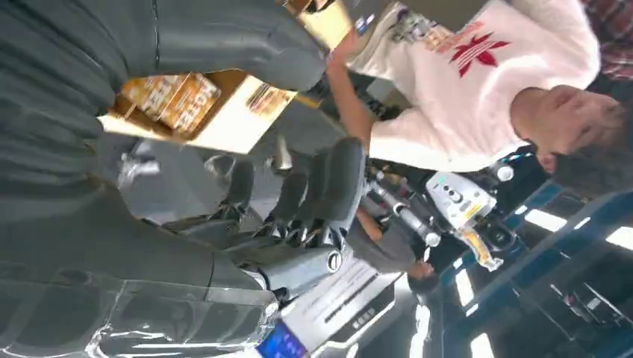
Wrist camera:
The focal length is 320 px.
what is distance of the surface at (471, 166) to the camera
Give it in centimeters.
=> The depth of the surface at (471, 166) is 83.9 cm.
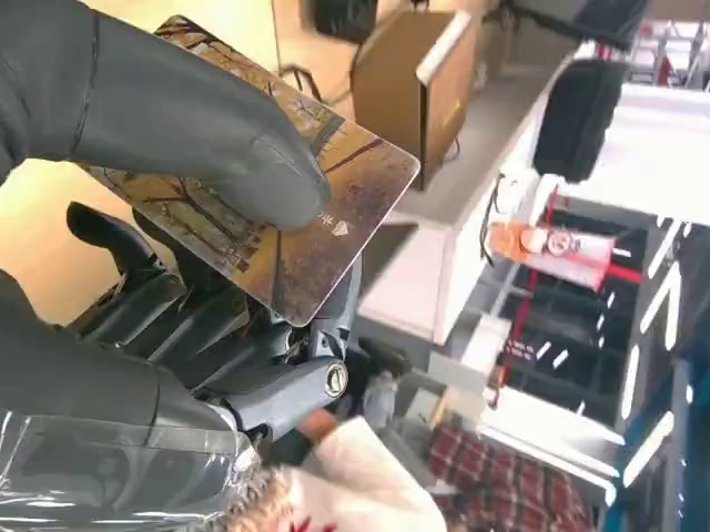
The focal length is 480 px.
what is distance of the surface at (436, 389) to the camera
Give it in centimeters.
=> The depth of the surface at (436, 389) is 301.2 cm.
